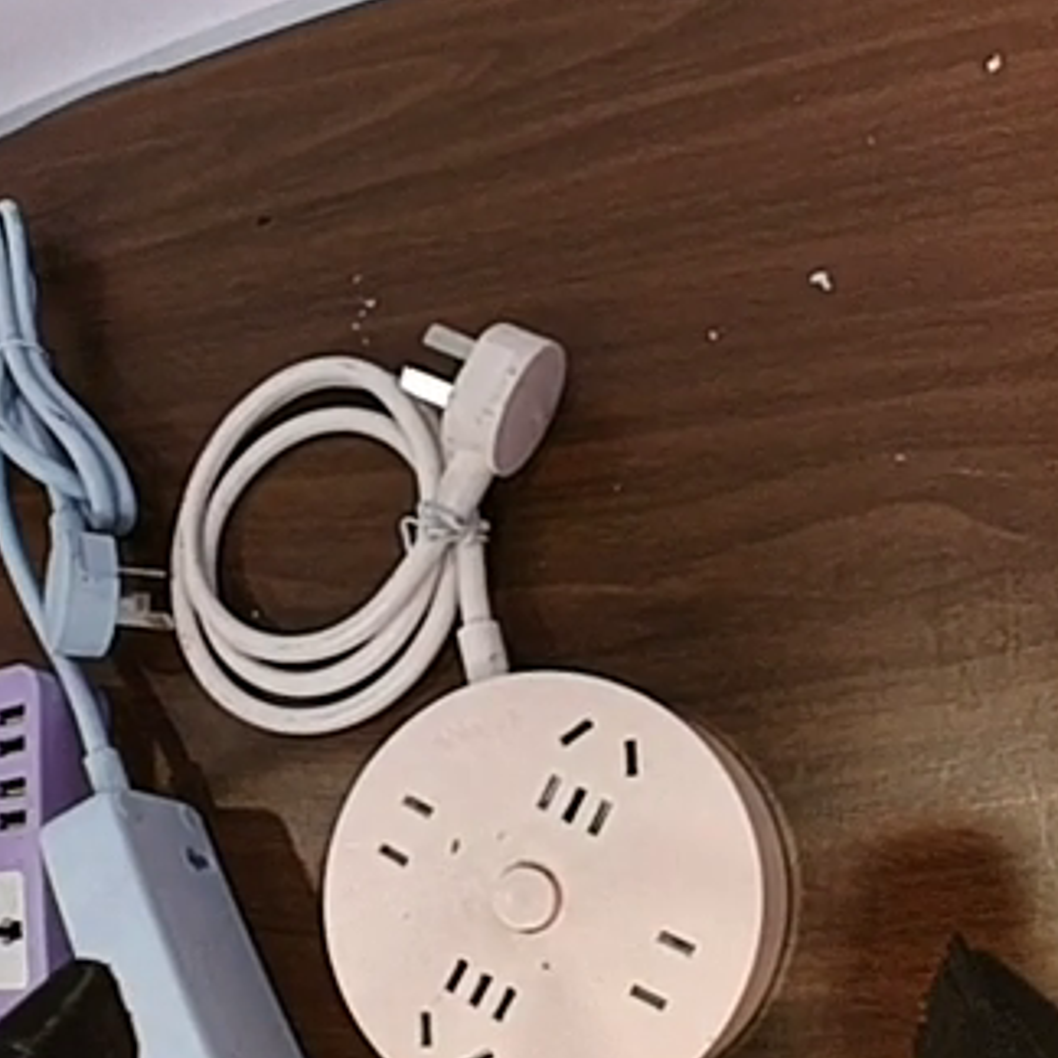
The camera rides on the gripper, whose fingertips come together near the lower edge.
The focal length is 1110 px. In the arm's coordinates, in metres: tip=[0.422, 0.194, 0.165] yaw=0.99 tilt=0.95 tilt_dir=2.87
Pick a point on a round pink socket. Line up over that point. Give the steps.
Round pink socket: at (553, 899)
Spot straight below the gripper: (805, 978)
Error right in the image ≈ -0.046 m
Error up in the image ≈ 0.020 m
Image right, in the arm's axes = (cos(yaw), sin(yaw)) = (cos(0.99), sin(0.99)) = (0.549, 0.836)
Image up, in the arm's axes = (-sin(yaw), cos(yaw)) = (-0.836, 0.549)
Move = error right · image right + error up · image up = -0.046 · (0.549, 0.836) + 0.020 · (-0.836, 0.549) = (-0.042, -0.027) m
New position = tip + move = (0.422, 0.194) + (-0.042, -0.027) = (0.380, 0.167) m
Length of the move = √((-0.042)² + (-0.027)²) = 0.050 m
Lined up to begin with (within 0.02 m)? 0.050 ≥ 0.02, so no
